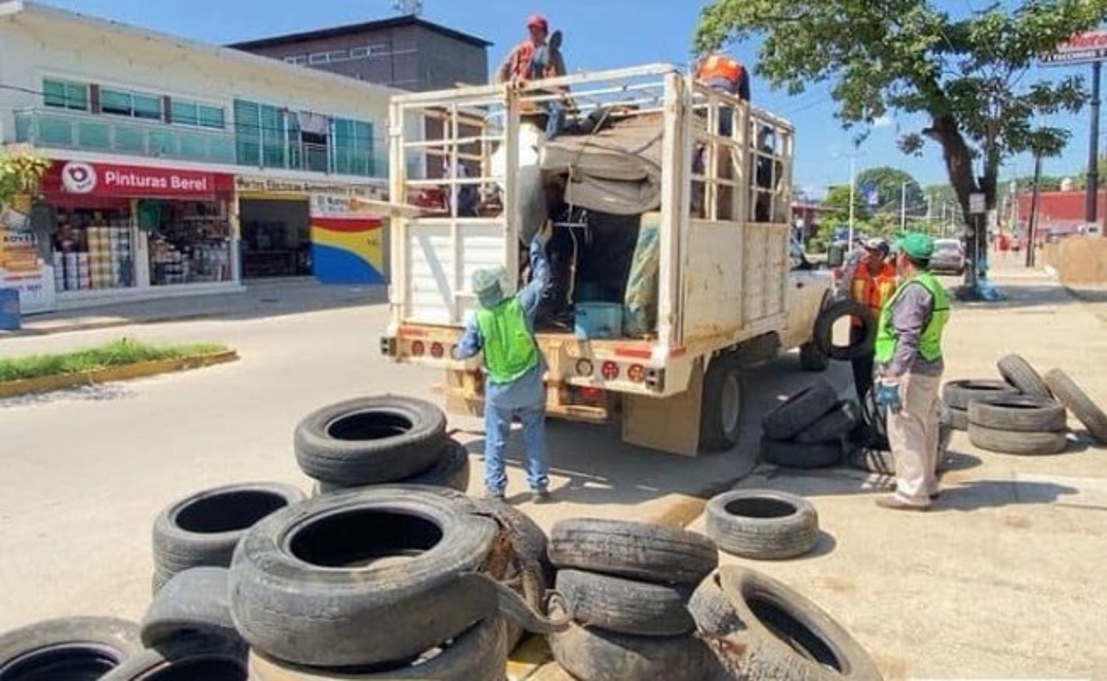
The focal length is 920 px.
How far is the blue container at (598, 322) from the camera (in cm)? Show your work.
Edge pixels: (573, 320), (622, 320)
Physical span ~ 35.3 cm
Span in the image = 622 - 573 = 49 px
Distance = focal length * physical span / span in the image = 920 * 35.3 / 49 = 662.8 cm
